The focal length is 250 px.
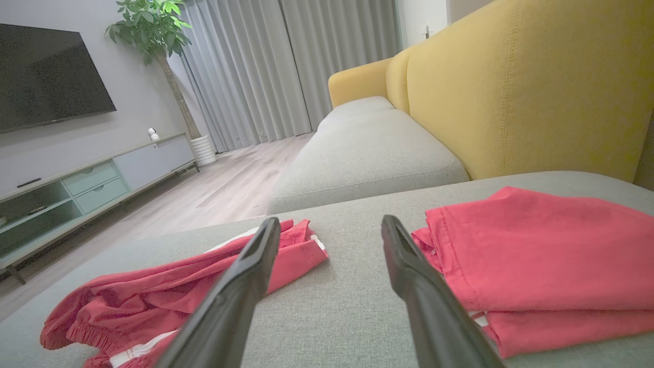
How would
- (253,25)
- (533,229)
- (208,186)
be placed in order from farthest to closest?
(253,25) → (208,186) → (533,229)

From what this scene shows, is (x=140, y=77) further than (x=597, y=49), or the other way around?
(x=140, y=77)

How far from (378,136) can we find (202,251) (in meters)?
0.719

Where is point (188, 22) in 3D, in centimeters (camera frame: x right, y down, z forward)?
(-191.6, -250.8, 337.7)

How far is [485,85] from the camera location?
0.524 m

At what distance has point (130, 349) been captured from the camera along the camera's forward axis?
22.8 cm

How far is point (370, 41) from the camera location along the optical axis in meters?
3.304

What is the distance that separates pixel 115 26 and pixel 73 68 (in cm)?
82.7

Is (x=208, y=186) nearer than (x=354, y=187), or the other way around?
(x=354, y=187)

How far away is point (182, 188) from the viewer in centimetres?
256.6

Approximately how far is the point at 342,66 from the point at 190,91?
2301 millimetres

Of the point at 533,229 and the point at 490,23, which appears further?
the point at 490,23

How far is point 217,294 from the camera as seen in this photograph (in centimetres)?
7.3

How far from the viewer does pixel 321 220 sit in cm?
42.5

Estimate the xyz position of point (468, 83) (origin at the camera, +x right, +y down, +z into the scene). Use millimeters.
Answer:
(342, -294, 601)

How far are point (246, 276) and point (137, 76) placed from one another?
12.561ft

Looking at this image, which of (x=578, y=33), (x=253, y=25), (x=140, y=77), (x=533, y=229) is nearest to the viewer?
(x=533, y=229)

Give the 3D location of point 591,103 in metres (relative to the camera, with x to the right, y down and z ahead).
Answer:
(0.496, -0.189, 0.445)

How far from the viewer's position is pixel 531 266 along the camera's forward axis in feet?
0.686

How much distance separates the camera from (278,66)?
3.545 m

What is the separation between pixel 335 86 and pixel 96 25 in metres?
2.520

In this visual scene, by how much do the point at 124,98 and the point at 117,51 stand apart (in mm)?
512

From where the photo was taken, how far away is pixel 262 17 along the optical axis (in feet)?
10.800
